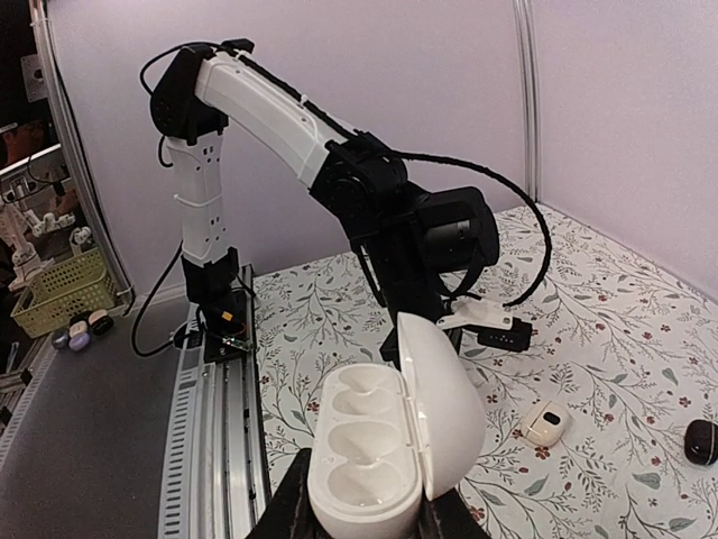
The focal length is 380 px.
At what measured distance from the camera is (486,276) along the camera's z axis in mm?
637

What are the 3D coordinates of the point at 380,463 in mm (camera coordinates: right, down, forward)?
(4, 39, 70)

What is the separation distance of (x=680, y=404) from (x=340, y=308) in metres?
0.519

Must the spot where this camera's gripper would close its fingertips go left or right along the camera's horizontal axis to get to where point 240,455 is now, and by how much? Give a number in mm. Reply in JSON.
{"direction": "left", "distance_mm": 139}

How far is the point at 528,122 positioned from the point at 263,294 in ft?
2.425

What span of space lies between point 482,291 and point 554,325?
0.138 meters

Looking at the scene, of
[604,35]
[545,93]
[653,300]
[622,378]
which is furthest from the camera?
[545,93]

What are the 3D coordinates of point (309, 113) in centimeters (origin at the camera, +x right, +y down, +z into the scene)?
(-4.7, -14.2, 33.3)

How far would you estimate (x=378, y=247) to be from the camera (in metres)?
0.351

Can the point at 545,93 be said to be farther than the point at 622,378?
Yes

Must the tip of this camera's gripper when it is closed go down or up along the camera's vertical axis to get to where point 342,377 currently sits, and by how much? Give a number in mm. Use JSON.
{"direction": "up", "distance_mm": 24}

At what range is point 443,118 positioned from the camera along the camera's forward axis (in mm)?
795

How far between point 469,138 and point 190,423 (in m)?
0.797

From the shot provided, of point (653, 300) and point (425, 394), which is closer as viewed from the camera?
point (425, 394)

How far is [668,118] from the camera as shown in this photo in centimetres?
47.2

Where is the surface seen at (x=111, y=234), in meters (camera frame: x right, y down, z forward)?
(-0.534, -0.072, 0.701)

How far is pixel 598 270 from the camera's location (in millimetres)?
589

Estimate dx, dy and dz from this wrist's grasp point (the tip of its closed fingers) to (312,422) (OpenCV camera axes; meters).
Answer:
(-0.058, 0.130, 0.330)

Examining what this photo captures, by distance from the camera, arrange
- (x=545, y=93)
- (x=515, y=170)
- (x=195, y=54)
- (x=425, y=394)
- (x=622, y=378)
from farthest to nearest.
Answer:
(x=515, y=170), (x=545, y=93), (x=622, y=378), (x=195, y=54), (x=425, y=394)

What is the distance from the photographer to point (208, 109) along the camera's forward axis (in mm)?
402

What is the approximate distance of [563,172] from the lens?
0.789 meters

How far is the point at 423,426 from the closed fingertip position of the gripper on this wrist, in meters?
0.028

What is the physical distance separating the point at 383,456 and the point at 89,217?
0.823 meters

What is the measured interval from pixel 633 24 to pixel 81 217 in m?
1.494

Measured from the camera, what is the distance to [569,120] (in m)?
0.718

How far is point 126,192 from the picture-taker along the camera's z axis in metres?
0.675

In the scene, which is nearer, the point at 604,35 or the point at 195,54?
the point at 195,54
